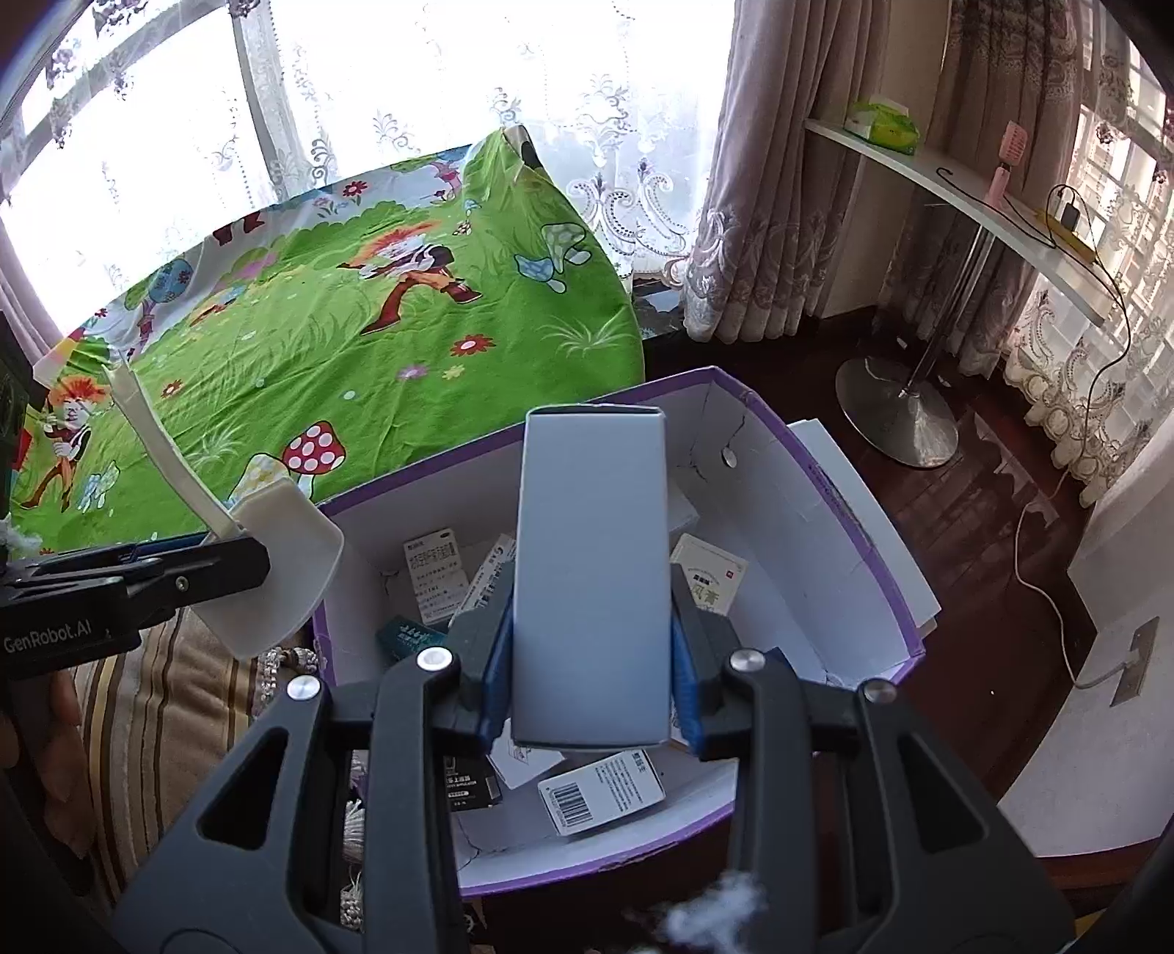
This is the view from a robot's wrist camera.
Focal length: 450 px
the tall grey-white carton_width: 3.5 centimeters
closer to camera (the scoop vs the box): the scoop
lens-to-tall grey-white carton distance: 9.8 centimeters
